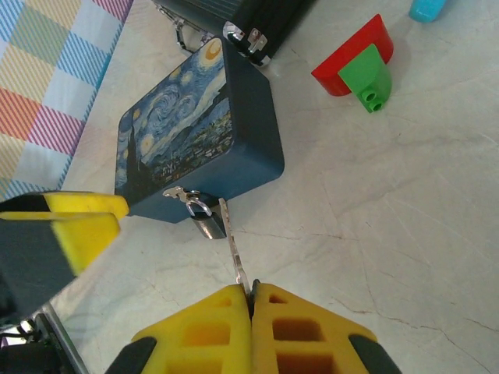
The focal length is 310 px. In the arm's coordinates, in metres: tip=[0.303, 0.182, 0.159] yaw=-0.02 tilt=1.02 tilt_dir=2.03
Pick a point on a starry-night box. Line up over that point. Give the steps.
Starry-night box: at (195, 128)
Where the gripper would land: (386, 308)
Error right in the picture ≈ -0.111 m
Error up in the picture ≈ 0.146 m
Picture right, in the arm's axes = (cos(yaw), sin(yaw)) = (cos(-0.02), sin(-0.02)) = (1.000, -0.020)
Picture up, in the arm's axes = (-sin(yaw), cos(yaw)) = (0.020, 1.000)
Move = error right * picture right + error up * picture up = -0.111 * (1.000, -0.020) + 0.146 * (0.020, 1.000) = (-0.108, 0.148) m
Target = tip + move = (0.303, 0.182) + (-0.108, 0.148) = (0.195, 0.330) m
Length of the move = sqrt((-0.108)^2 + 0.148^2) = 0.183 m
Already lined up (within 0.02 m)? 0.183 >= 0.02, so no
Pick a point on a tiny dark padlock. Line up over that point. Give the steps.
Tiny dark padlock: at (207, 224)
Where the gripper would land: (386, 308)
Error right in the picture ≈ -0.145 m
Error up in the picture ≈ 0.079 m
Picture right, in the arm's axes = (cos(yaw), sin(yaw)) = (cos(-0.02), sin(-0.02)) = (1.000, -0.020)
Picture up, in the arm's axes = (-sin(yaw), cos(yaw)) = (0.020, 1.000)
Move = error right * picture right + error up * picture up = -0.145 * (1.000, -0.020) + 0.079 * (0.020, 1.000) = (-0.143, 0.082) m
Target = tip + move = (0.303, 0.182) + (-0.143, 0.082) = (0.160, 0.264) m
Length of the move = sqrt((-0.143)^2 + 0.082^2) = 0.165 m
Already lined up (within 0.02 m)? 0.165 >= 0.02, so no
